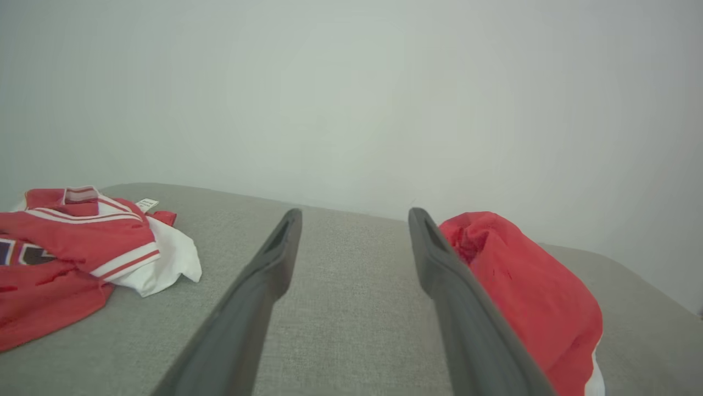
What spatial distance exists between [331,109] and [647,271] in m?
1.089

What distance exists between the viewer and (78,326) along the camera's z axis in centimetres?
21.0

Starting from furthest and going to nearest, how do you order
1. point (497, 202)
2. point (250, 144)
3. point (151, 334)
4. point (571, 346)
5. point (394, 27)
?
point (497, 202) > point (250, 144) > point (394, 27) > point (571, 346) > point (151, 334)

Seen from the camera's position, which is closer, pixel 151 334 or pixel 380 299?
pixel 151 334

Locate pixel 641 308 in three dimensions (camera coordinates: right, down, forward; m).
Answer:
(0.457, 0.155, 0.392)

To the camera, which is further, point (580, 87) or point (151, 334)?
point (580, 87)

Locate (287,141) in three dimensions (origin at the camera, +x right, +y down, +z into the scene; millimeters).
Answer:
(-145, -157, 615)

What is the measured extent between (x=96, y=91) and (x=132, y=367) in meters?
0.648

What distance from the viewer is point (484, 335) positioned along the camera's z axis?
6.2 centimetres

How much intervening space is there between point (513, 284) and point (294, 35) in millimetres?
577

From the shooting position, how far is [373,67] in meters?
0.563

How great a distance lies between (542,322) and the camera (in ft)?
0.797

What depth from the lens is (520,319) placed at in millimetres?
234

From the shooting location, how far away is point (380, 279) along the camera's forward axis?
32.8 cm

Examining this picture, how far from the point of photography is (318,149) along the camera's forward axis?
626 mm

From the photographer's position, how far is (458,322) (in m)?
0.068

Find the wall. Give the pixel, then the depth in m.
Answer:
(351, 82), 0.573 m

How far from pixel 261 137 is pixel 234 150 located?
7.2 cm
